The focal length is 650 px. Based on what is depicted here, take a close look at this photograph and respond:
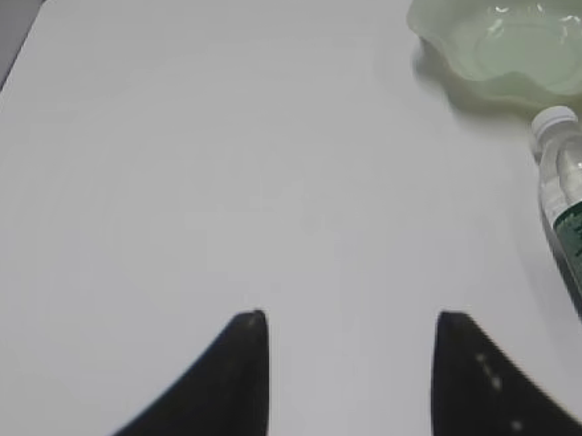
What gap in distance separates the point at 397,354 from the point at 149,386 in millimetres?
145

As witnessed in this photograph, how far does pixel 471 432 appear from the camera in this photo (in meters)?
0.091

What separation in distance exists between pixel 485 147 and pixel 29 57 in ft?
1.422

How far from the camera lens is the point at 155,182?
0.503 metres

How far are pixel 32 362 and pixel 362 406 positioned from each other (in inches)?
7.92

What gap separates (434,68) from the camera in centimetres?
55.8

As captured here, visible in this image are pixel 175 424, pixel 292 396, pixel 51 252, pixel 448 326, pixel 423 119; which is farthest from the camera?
pixel 423 119

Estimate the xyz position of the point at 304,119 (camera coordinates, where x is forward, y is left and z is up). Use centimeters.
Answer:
(53.2, -1.1, 8.1)

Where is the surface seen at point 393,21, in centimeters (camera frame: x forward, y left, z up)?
(61.1, -9.8, 18.8)

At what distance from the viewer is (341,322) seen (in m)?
0.403

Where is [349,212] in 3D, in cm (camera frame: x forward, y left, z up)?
(46.1, -4.1, 0.4)

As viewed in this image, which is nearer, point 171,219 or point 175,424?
point 175,424

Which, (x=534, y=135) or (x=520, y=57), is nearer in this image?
(x=534, y=135)

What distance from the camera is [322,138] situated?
0.514m

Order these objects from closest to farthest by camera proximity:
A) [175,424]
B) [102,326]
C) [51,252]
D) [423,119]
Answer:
[175,424] → [102,326] → [51,252] → [423,119]

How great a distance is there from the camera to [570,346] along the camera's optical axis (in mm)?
375

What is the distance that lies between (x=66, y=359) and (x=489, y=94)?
35.8 centimetres

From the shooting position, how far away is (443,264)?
0.422 meters

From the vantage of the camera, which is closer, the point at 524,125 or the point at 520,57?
the point at 524,125

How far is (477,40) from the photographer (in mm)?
578

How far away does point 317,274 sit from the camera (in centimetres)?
42.9

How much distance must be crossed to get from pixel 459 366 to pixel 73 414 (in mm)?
338

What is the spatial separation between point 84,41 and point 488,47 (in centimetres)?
38.4
